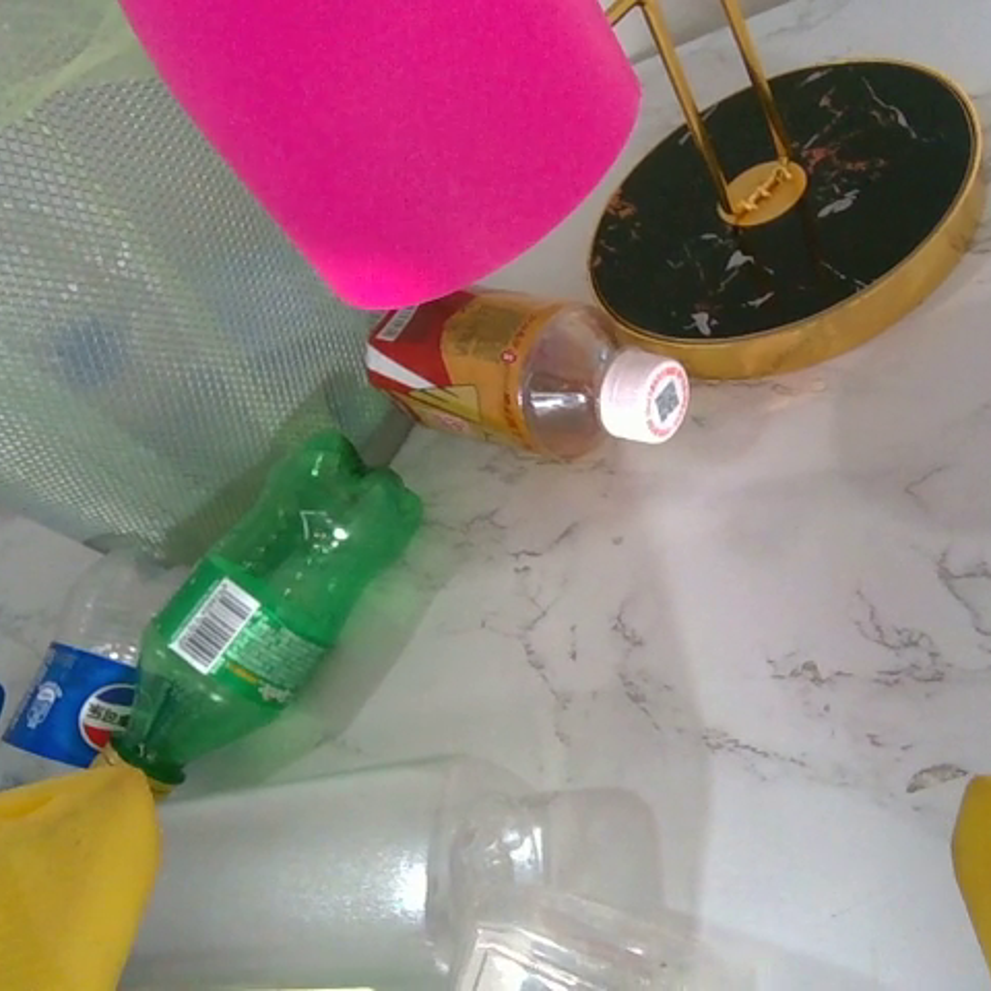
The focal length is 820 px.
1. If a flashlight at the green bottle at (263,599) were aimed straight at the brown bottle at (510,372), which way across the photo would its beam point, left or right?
Right.
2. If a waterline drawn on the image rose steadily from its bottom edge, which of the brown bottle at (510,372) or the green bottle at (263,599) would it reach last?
The brown bottle.
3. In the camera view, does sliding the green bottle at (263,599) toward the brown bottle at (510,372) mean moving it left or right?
Right.
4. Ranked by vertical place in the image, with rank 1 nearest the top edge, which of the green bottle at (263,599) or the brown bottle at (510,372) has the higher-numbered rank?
The green bottle.
